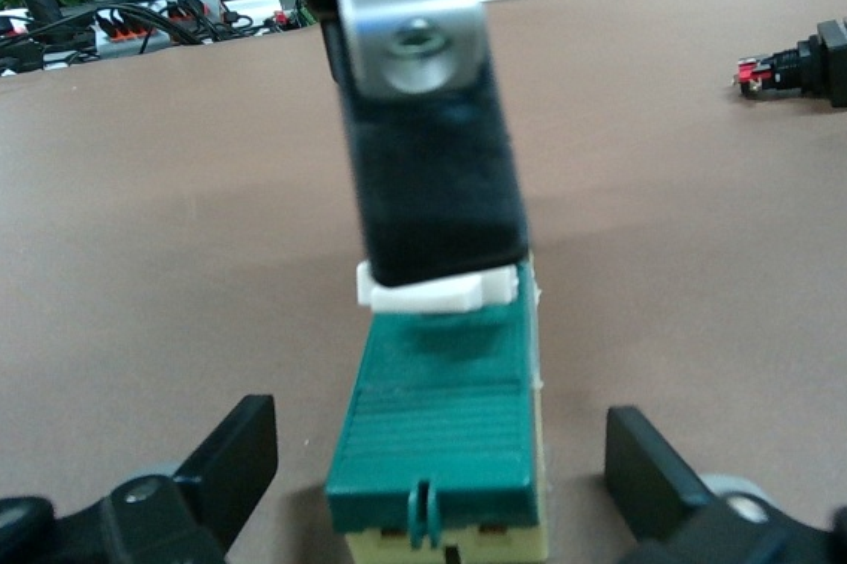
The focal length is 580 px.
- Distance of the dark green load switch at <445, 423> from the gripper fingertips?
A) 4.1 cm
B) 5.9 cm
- A)
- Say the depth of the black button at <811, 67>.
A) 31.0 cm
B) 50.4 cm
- A)
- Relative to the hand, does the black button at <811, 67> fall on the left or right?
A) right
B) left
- A)
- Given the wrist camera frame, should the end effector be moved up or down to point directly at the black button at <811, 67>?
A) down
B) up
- B)
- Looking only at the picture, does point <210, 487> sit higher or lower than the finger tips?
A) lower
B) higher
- A)
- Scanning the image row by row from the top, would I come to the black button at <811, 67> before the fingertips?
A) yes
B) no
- A)
